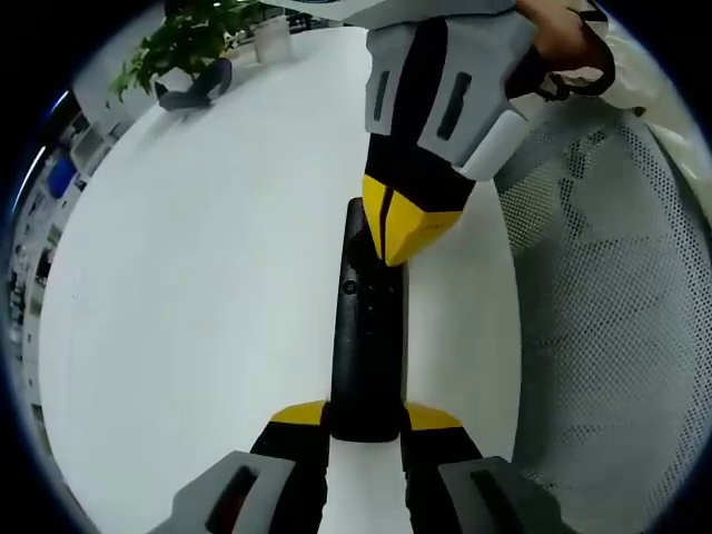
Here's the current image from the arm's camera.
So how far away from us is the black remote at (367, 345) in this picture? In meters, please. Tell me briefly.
Seen from the camera, the black remote at (367, 345) lies at a depth of 0.125m.

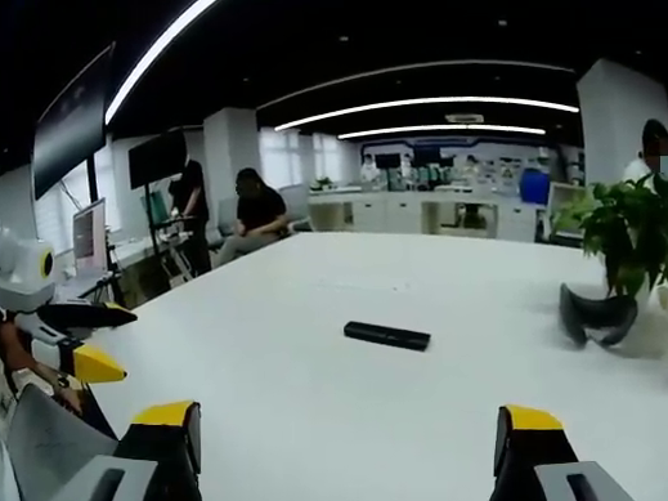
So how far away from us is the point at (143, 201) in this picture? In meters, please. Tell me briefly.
Seen from the camera, the point at (143, 201) lies at a depth of 1.667m.

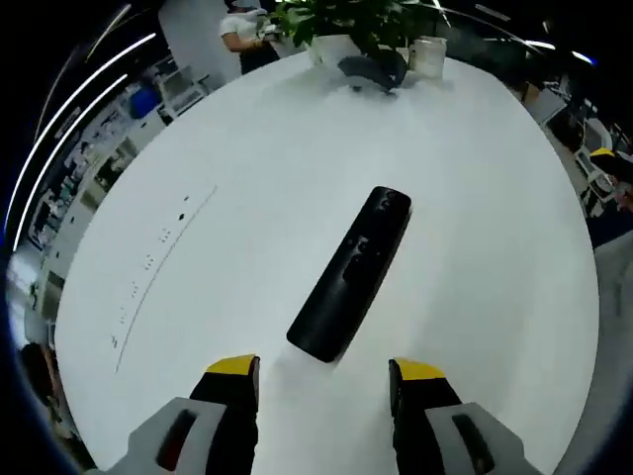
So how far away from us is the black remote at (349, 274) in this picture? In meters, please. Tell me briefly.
Seen from the camera, the black remote at (349, 274) lies at a depth of 0.147m.

